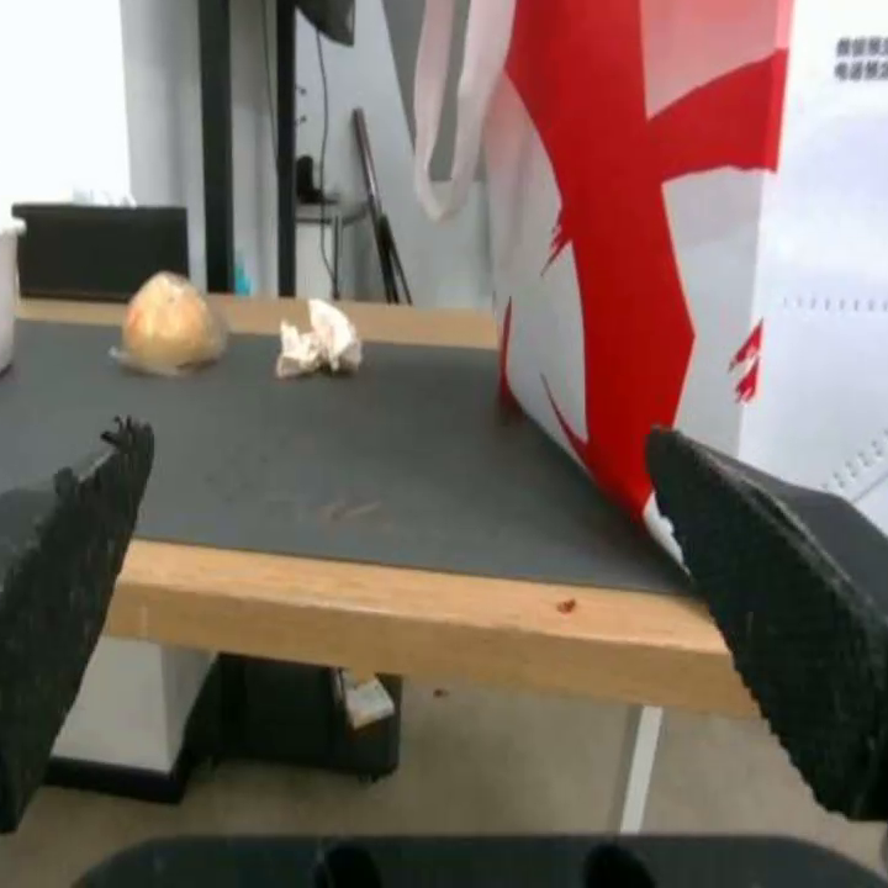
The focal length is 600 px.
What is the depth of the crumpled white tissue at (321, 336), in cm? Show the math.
True span ≈ 6.7 cm
Endpoints: (280, 339), (356, 334)
Apparent span = √((356 - 280)² + (339 - 334)²) = 76 px
Depth = focal length × true span / apparent span = 600 × 6.7 / 76 = 52.9 cm
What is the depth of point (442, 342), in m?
0.665
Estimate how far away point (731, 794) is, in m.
1.224
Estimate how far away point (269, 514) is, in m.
0.307
